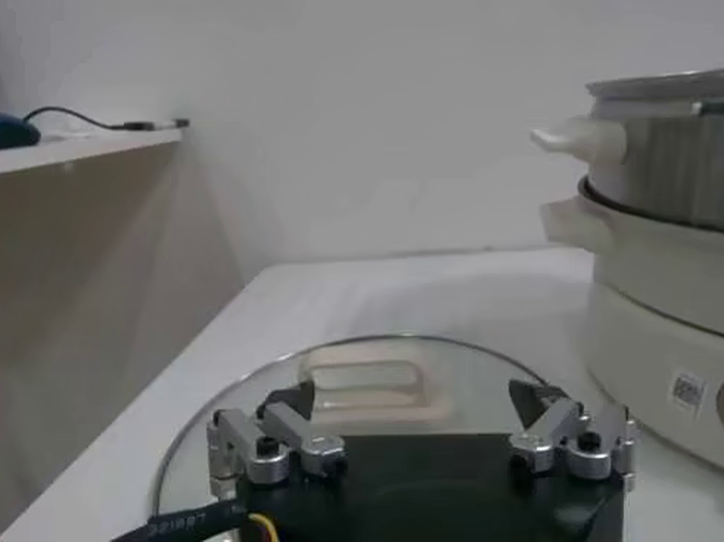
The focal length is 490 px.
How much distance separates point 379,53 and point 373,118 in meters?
0.080

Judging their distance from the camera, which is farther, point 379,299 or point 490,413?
point 379,299

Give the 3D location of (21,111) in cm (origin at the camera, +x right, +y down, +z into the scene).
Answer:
(-49.6, -23.3, 72.9)

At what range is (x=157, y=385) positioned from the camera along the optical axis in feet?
1.481

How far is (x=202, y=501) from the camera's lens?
30.5 cm

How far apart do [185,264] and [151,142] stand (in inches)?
8.28

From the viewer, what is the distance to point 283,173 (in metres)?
0.697

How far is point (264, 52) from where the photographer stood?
645 millimetres

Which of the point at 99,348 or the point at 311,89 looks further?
the point at 99,348

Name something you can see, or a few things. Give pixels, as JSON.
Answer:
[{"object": "lid", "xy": [356, 376]}]

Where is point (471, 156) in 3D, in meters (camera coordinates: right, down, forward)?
(0.148, -0.154, 0.648)

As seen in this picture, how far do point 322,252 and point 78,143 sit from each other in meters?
0.332

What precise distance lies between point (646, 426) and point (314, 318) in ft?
1.112

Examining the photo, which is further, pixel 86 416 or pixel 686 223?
pixel 86 416

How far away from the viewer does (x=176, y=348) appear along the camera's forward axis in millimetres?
824

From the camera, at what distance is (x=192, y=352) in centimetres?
50.2

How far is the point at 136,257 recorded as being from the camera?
77.7 cm

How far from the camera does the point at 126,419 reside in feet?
1.337
